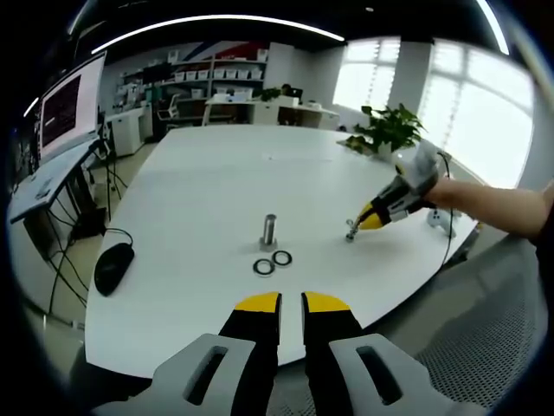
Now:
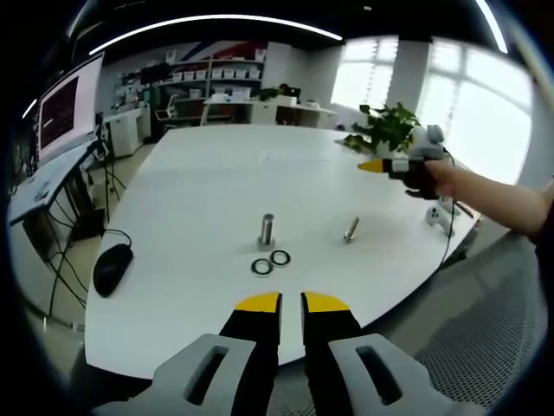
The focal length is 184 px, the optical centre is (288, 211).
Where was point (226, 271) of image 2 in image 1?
[228, 271]
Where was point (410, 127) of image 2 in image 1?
[412, 129]
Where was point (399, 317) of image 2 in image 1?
[400, 318]
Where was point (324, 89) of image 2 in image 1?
[326, 90]
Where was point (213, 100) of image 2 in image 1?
[215, 101]
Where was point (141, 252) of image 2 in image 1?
[143, 251]
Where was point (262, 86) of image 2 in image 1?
[264, 86]
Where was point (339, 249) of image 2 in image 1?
[341, 250]
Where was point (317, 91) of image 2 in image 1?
[319, 92]
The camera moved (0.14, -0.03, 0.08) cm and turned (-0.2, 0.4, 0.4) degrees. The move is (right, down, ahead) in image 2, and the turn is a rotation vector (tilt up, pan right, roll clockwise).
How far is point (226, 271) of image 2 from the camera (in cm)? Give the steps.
Same point in image 1: (228, 271)
Lens distortion: too large to triangulate
Depth ≈ 26.9 cm
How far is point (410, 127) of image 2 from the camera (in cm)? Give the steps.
Same point in image 1: (412, 129)
Lens distortion: too large to triangulate
Depth ≈ 76.8 cm
